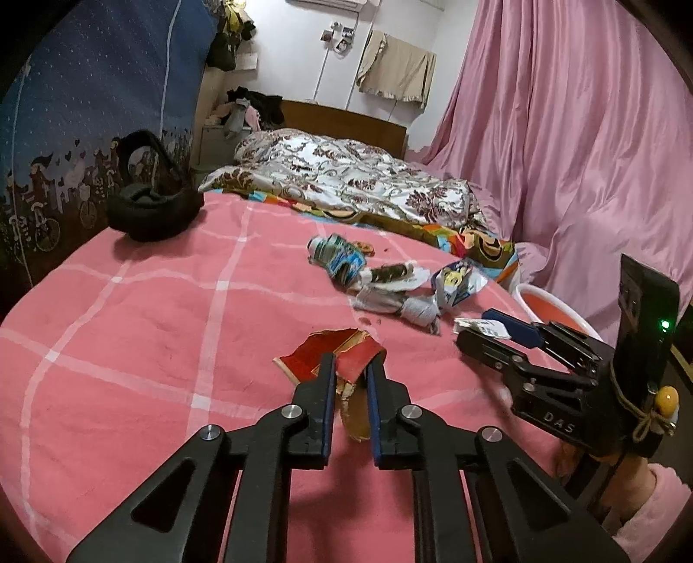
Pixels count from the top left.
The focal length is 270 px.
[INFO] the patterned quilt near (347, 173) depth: 112.7 cm
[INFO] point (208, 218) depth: 30.0 cm
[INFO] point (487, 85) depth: 116.6 cm
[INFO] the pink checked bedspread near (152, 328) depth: 13.6 cm
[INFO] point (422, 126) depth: 224.3 cm
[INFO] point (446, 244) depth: 79.9 cm
